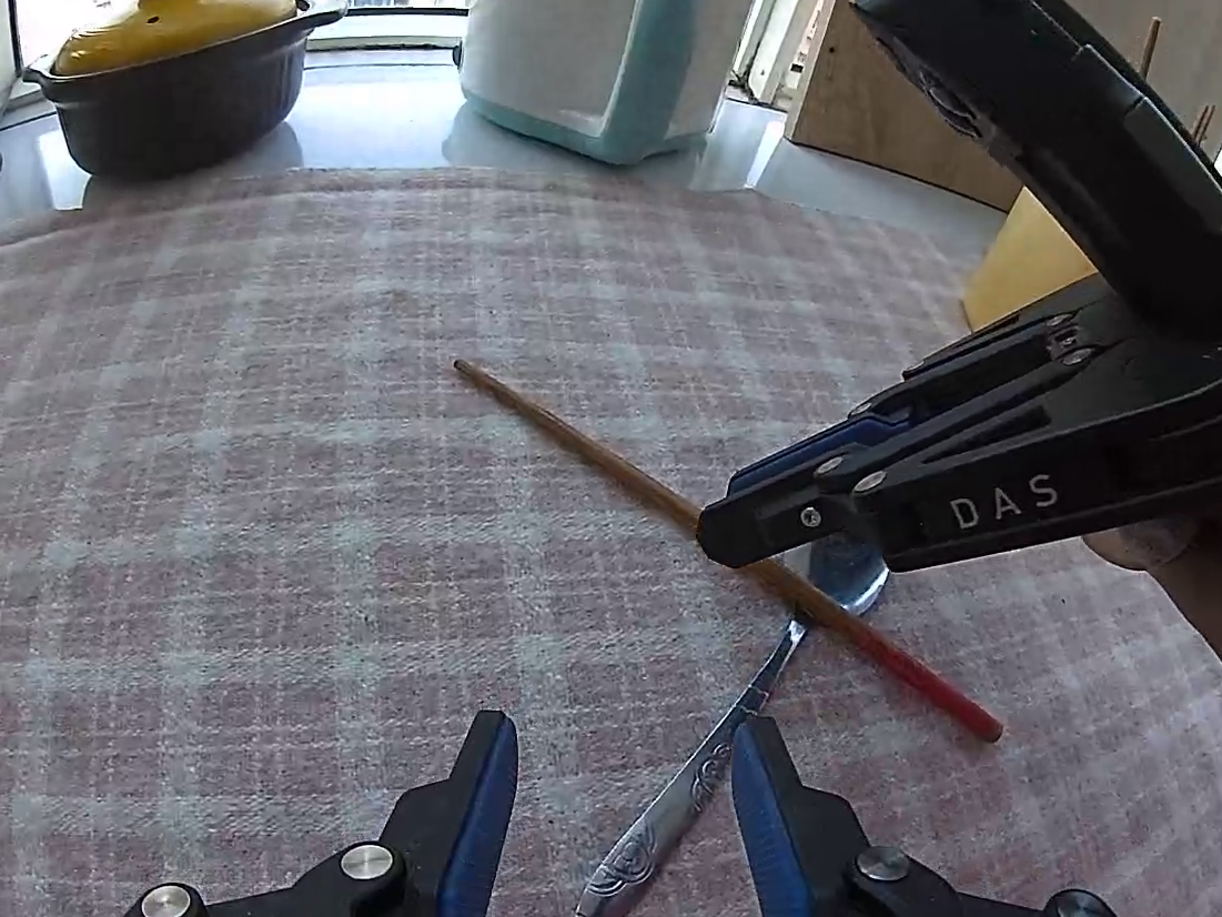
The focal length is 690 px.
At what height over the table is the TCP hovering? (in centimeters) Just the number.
4.0

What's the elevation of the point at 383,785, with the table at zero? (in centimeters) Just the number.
0.0

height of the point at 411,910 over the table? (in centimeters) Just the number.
7.8

